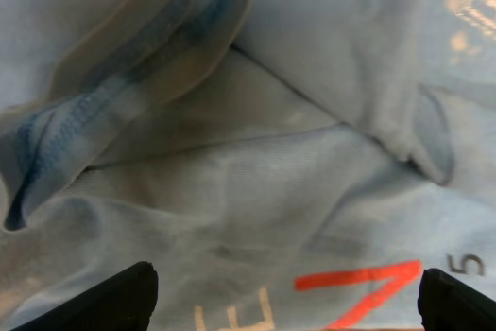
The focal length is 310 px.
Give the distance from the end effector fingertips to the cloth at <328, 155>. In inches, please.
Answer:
1.9
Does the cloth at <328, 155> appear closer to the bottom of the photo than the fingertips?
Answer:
no
